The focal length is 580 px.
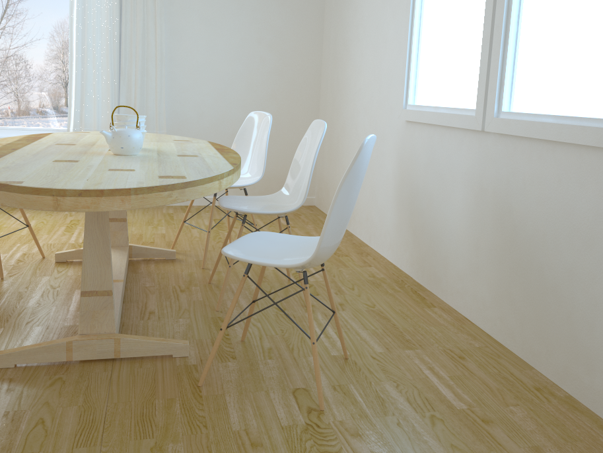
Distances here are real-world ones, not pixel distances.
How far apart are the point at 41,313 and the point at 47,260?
84 cm

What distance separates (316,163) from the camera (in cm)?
536

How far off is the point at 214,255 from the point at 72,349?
60.5 inches

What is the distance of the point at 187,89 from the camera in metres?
4.93

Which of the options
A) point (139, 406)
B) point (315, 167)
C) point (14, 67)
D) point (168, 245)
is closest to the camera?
point (139, 406)

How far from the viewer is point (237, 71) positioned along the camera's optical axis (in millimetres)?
4992

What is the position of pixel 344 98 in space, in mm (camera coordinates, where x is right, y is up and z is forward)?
(340, 1014, 4564)

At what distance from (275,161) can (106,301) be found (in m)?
3.20

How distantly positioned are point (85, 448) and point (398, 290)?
6.18 feet

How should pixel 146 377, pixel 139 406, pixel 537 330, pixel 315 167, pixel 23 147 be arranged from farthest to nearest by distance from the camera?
pixel 315 167 > pixel 23 147 > pixel 537 330 > pixel 146 377 > pixel 139 406

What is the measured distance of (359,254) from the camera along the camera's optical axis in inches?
152

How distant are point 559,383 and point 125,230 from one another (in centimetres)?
236

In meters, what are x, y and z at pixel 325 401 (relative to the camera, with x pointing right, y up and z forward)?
(0.08, -0.59, 2.04)

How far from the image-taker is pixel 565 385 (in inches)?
86.3

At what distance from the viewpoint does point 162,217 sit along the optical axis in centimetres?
463

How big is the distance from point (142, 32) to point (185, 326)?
117 inches

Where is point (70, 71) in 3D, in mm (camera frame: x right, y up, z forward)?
(-1867, 1249, 4645)

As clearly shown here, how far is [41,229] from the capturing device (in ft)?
13.4

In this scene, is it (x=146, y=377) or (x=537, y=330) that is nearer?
(x=146, y=377)

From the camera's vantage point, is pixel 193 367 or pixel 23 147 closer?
pixel 193 367

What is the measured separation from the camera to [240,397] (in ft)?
6.66

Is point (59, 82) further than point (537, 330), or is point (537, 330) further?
point (59, 82)

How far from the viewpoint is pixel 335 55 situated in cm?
478
